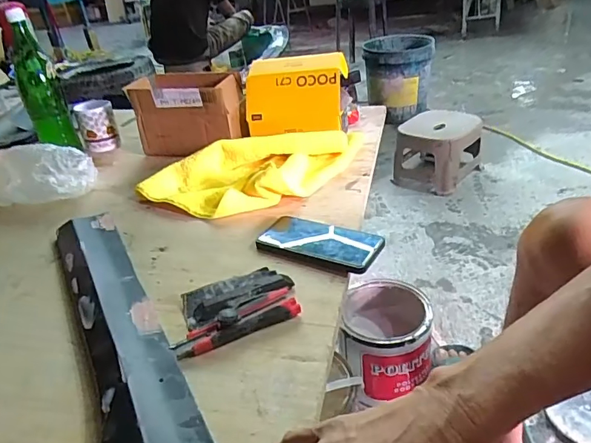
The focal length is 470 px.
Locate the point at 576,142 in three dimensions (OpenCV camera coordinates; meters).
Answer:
(1.008, -0.284, 1.691)

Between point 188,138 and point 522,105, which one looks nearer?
point 188,138

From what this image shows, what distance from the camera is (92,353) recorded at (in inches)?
19.01

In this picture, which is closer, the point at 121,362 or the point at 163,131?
the point at 121,362

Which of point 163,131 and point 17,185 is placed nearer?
point 17,185

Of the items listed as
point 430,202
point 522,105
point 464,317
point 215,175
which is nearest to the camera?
point 215,175

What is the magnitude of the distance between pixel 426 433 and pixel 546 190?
4.556ft

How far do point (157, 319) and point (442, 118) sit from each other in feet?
4.30

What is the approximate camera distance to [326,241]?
62.5 cm

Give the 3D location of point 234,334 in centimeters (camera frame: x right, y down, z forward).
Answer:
(-6.5, 12.1, 49.8)

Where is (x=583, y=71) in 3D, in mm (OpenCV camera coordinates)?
(1438, -752, 2356)

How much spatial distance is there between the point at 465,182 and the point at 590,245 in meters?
1.14

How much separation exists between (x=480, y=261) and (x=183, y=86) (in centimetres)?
83.4

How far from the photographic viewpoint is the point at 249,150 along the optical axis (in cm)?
85.4

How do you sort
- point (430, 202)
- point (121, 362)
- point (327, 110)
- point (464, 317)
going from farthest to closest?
point (430, 202)
point (464, 317)
point (327, 110)
point (121, 362)

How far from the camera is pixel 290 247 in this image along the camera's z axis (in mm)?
633

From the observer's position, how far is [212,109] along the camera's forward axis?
0.90m

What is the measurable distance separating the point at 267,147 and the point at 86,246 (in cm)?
35.7

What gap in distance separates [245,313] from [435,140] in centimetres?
107.5

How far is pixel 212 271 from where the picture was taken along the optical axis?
0.61 metres

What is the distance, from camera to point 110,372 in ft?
1.46

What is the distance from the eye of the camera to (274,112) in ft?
3.08

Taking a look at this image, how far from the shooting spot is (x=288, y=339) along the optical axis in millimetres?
499
